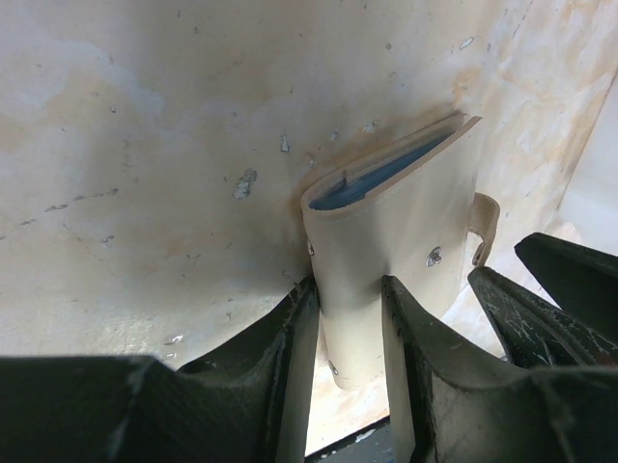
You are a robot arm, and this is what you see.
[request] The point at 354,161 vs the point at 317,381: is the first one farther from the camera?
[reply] no
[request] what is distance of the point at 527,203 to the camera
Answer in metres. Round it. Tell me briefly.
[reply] It's roughly 0.23 m from the lens.
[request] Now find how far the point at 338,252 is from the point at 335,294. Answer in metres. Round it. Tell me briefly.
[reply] Roughly 0.02 m in a straight line.
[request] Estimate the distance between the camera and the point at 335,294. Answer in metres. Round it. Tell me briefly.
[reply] I'd say 0.14 m.
